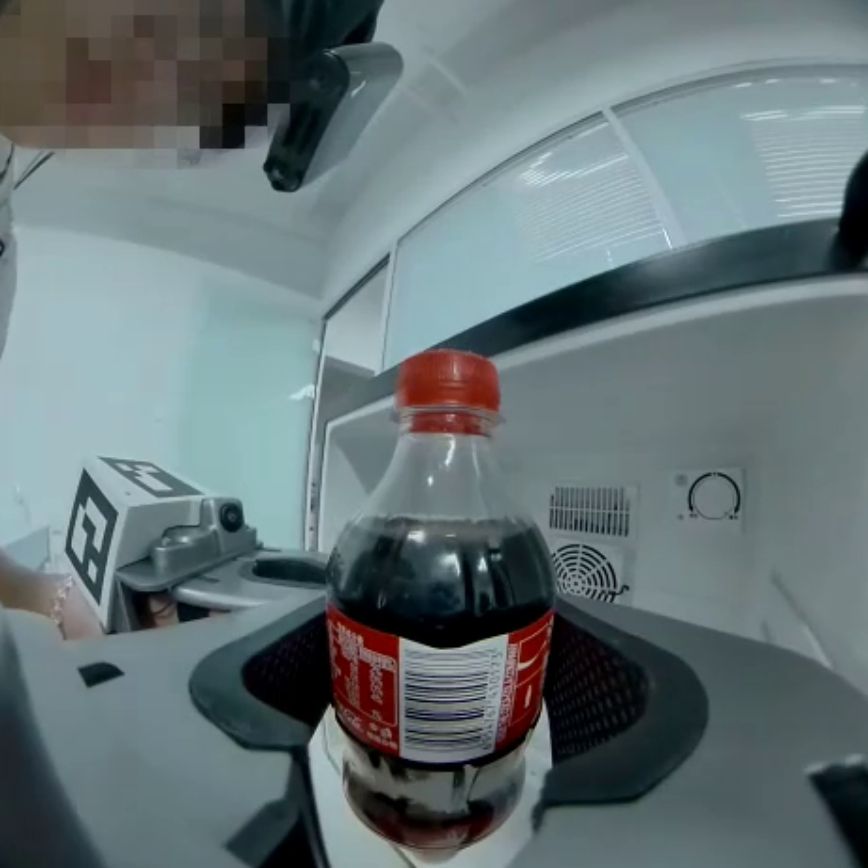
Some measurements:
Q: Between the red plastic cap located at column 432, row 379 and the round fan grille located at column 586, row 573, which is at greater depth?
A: The round fan grille lies farther out.
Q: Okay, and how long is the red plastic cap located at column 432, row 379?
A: Maybe 0.032m.
